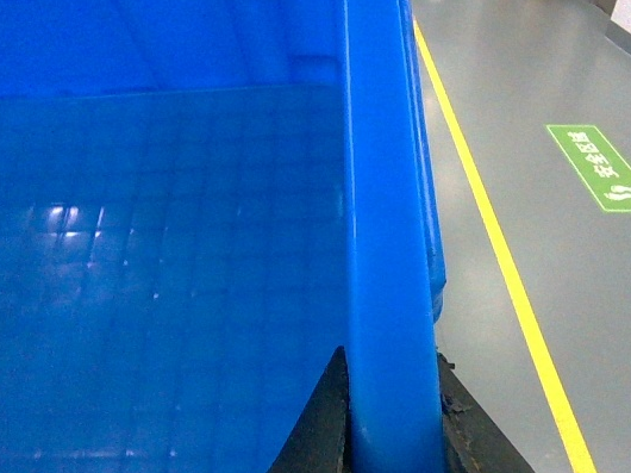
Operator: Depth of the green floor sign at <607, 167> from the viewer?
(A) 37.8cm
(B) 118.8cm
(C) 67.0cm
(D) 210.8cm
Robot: D
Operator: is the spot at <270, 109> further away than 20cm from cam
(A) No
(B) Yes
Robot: B
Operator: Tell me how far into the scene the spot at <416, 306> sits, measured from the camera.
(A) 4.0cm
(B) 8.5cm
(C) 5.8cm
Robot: B
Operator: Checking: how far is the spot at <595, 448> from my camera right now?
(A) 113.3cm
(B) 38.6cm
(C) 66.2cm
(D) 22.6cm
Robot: A
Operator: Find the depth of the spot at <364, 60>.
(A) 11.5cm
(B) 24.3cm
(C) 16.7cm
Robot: A
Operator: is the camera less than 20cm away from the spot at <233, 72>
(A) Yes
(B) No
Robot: B
